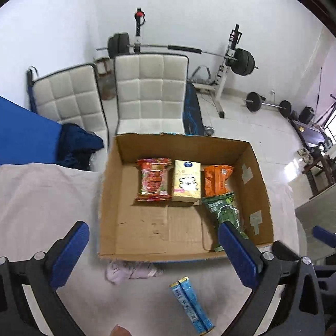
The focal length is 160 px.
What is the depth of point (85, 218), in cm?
36.2
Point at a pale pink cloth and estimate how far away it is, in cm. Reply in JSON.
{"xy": [131, 271], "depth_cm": 31.0}
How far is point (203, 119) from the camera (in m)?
1.547
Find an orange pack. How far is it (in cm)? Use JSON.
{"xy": [218, 179], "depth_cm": 36.6}
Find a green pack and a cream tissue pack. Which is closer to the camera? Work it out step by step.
Green pack: at (225, 214), depth ~ 32.6 cm
Cream tissue pack: at (186, 181), depth ~ 36.0 cm
Compare the depths: 32.6 < 36.0
Closer to the camera: green pack
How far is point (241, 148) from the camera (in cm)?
36.3
